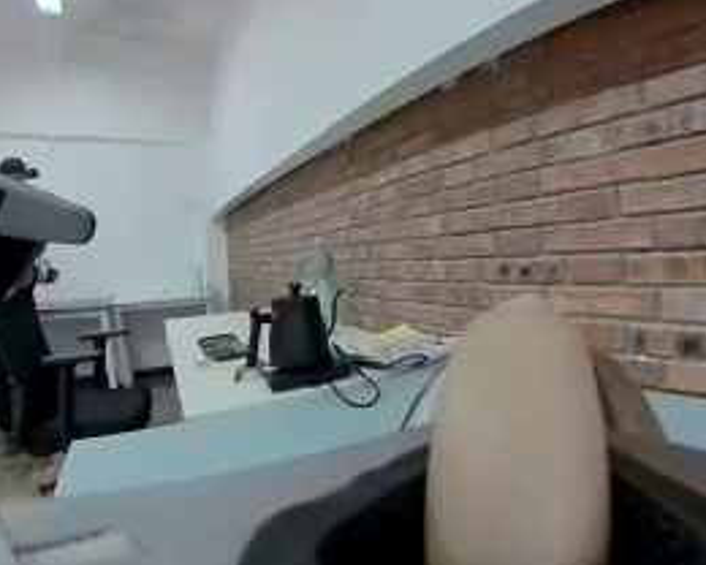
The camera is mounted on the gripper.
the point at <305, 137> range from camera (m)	1.45
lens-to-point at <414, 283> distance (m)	1.13
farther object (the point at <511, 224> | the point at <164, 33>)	point at <164, 33>
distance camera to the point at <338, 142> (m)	1.52
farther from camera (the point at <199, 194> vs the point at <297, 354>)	point at <199, 194>
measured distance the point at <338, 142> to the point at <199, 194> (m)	2.66
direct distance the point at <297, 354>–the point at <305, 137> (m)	0.86
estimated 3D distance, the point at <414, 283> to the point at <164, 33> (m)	3.79
